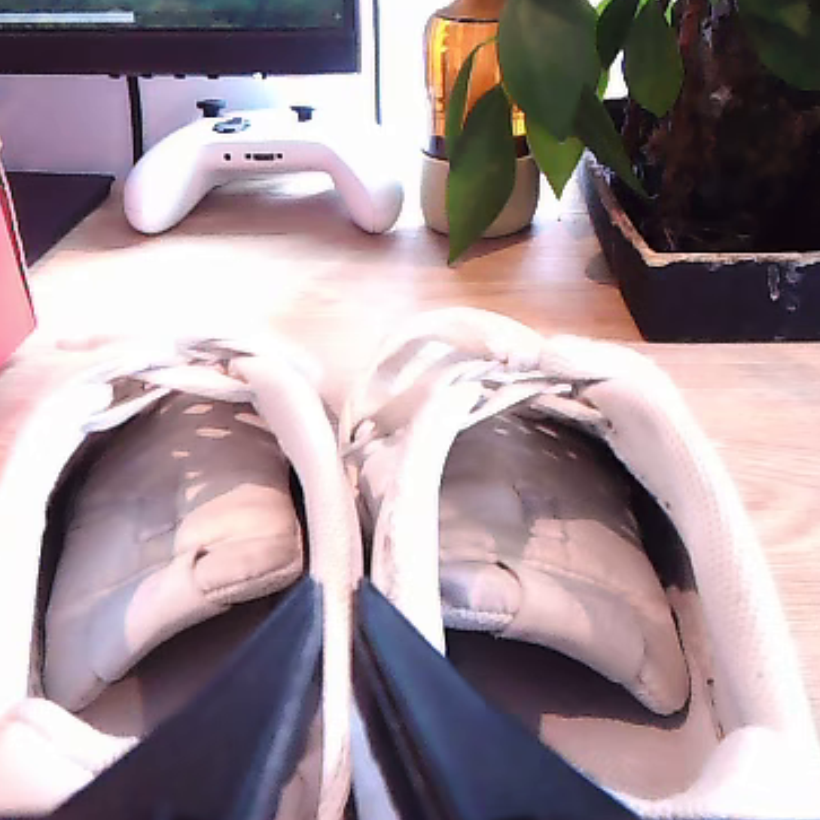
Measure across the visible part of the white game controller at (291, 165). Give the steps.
Real size ~ 14.1 cm
Edges: (134, 167), (389, 165)
Size in the image = sqrt((389 - 134)**2 + (167 - 165)**2) = 255 px
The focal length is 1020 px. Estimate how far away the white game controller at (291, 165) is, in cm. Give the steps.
Distance from the camera = focal length * real size / size in the image = 1020 * 14.1 / 255 = 56.4 cm
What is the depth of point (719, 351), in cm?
43.4
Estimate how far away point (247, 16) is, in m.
0.44
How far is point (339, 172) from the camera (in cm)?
55.7
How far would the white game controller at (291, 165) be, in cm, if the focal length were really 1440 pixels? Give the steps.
Distance from the camera = focal length * real size / size in the image = 1440 * 14.1 / 255 = 79.6 cm
